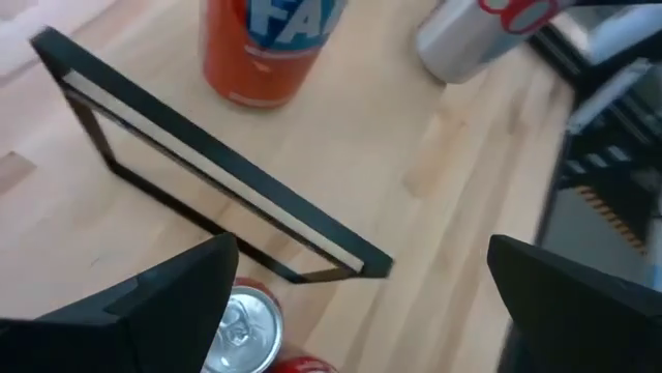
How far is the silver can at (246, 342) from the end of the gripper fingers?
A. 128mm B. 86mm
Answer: A.
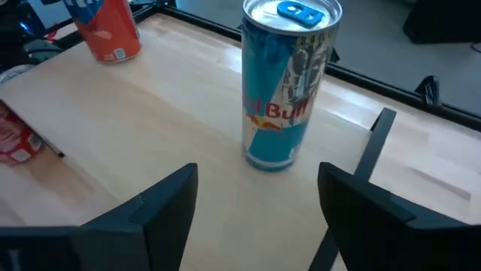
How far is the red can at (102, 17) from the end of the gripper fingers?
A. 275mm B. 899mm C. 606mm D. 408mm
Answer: A.
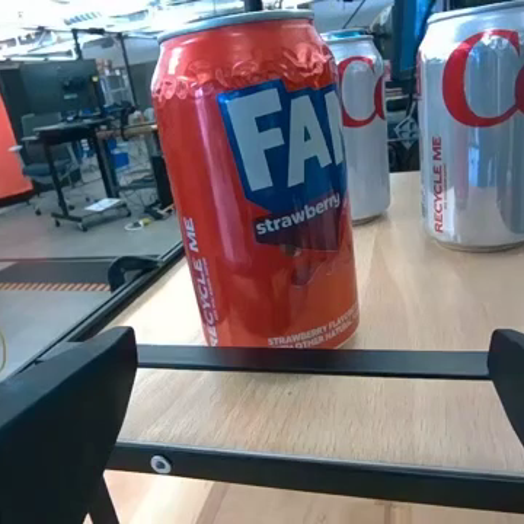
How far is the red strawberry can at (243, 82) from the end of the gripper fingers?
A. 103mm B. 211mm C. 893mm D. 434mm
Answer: A.
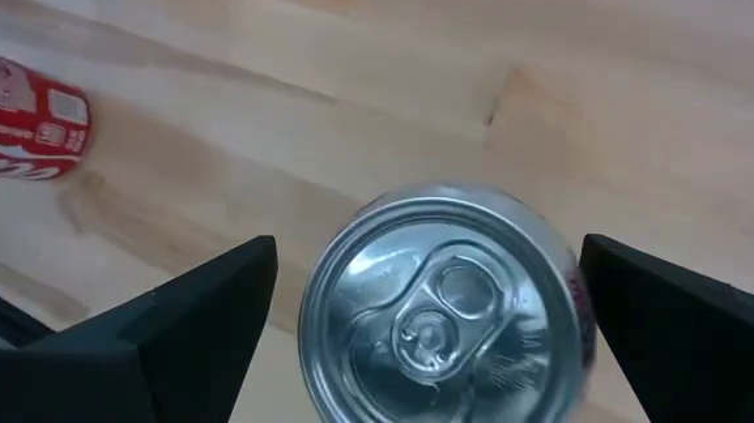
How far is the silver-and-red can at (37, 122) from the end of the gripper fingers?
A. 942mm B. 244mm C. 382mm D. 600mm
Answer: B.
